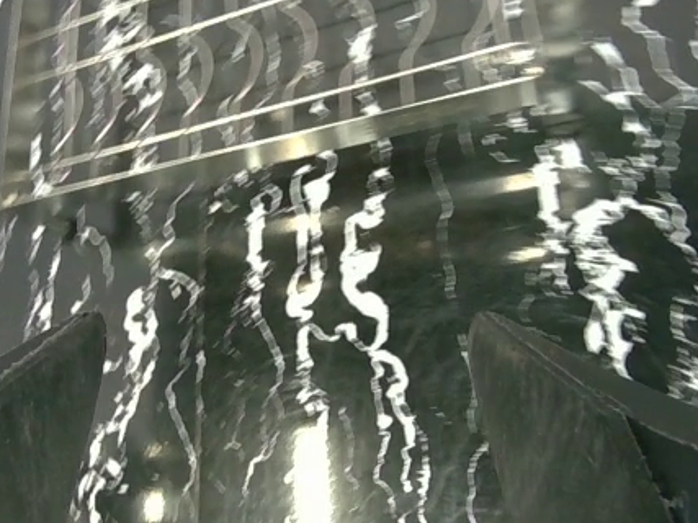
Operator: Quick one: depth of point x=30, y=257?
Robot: 51 cm
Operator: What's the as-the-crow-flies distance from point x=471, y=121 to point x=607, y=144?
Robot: 8 cm
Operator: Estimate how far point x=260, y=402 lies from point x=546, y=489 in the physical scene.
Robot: 32 cm
